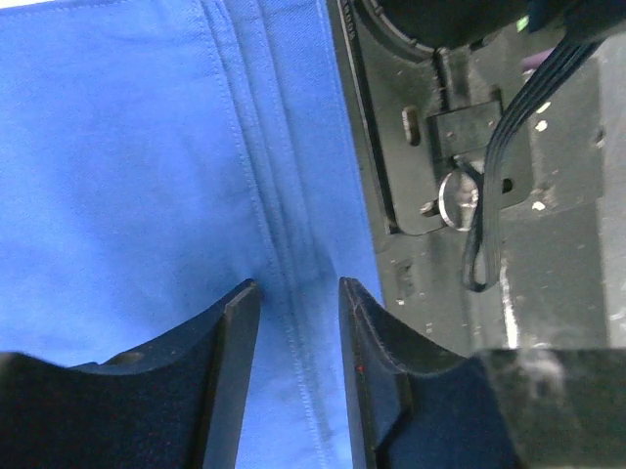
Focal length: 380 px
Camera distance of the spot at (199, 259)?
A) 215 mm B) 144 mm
B

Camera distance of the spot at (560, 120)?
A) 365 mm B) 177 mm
B

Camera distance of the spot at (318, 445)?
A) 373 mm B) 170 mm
B

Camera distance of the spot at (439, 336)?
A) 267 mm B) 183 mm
B

